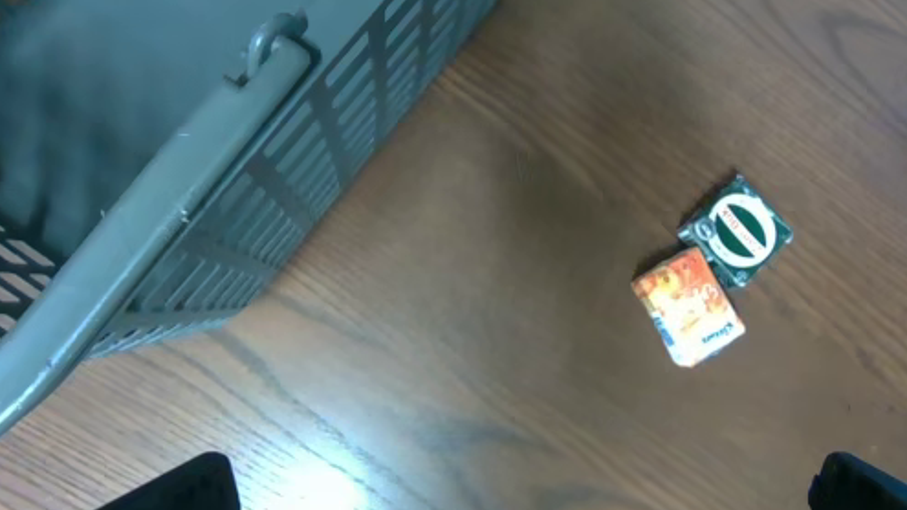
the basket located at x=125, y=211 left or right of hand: left
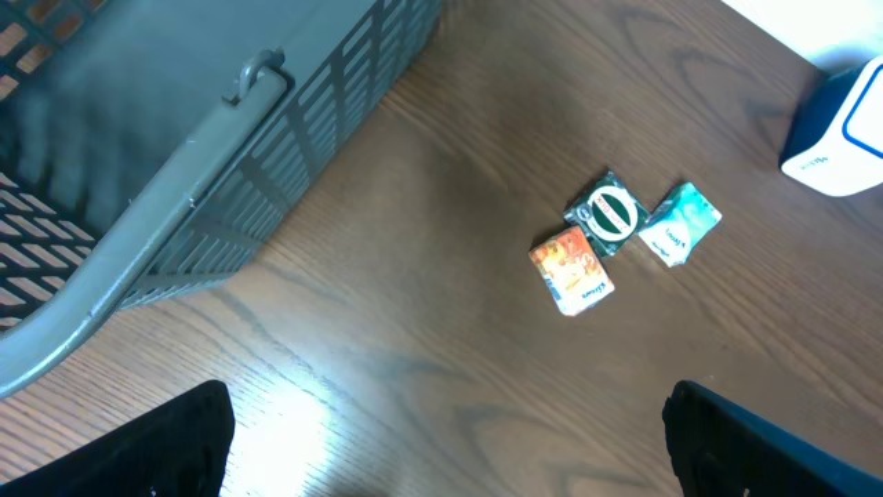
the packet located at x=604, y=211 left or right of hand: right
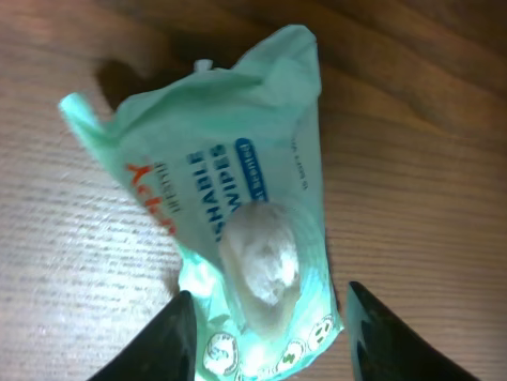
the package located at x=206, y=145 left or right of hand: left
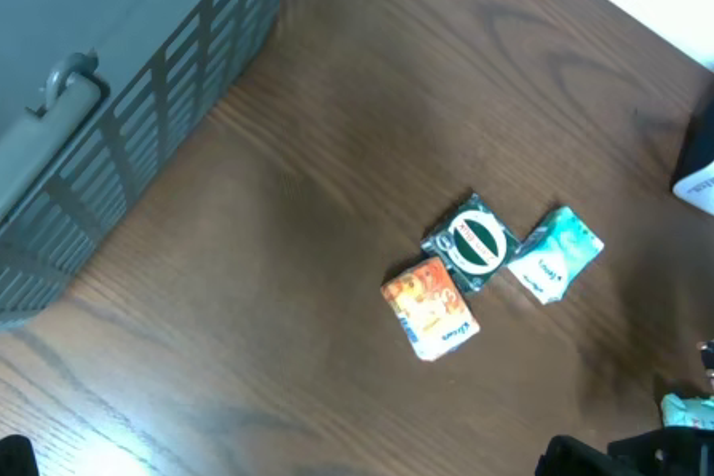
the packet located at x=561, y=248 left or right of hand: right
